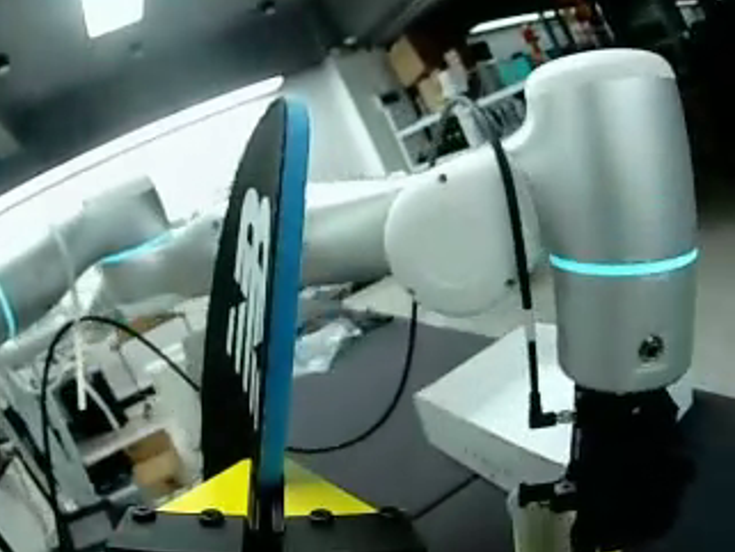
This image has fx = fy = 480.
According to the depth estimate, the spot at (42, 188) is 3.95 m from the camera.
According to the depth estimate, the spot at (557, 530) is 0.33 m from the camera.
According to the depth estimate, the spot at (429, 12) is 4.60 m from the camera.
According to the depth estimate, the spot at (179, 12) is 3.86 m from the camera.
